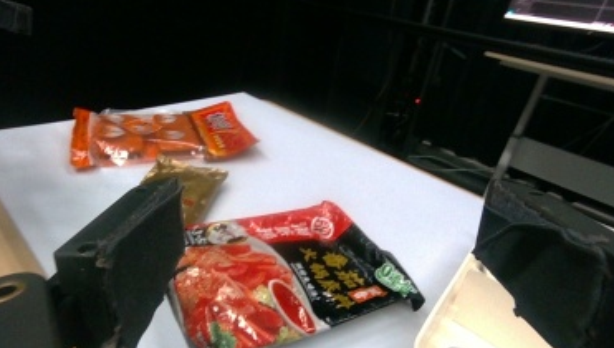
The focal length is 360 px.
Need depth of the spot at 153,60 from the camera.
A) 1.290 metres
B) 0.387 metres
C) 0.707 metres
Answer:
A)
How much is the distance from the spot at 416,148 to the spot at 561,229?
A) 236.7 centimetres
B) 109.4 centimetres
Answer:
A)
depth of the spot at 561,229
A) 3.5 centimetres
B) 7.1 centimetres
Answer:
B)
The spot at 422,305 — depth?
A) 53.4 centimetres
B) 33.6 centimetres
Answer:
B)
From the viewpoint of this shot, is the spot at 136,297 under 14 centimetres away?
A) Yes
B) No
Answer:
A)
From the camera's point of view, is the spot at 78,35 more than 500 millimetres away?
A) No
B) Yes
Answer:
B)
